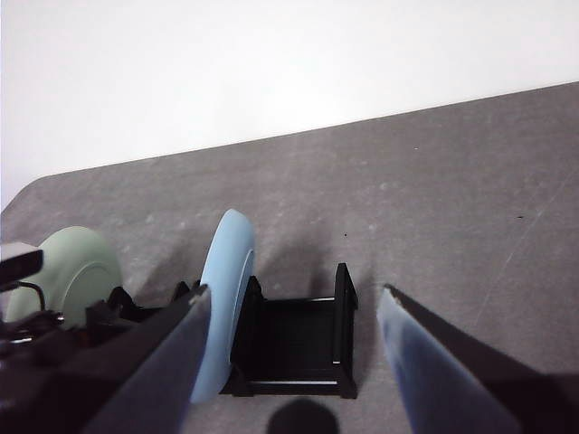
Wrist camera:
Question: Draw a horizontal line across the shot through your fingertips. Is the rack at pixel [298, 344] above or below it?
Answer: below

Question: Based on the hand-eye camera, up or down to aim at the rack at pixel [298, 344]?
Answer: down

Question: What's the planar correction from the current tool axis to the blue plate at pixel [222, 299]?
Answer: left by 0.063 m; down by 0.121 m

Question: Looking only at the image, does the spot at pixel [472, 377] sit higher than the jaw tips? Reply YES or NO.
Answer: NO

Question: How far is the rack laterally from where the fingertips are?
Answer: right by 0.003 m

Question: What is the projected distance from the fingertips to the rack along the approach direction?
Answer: 0.279 m

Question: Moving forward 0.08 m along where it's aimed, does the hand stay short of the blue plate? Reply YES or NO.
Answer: YES

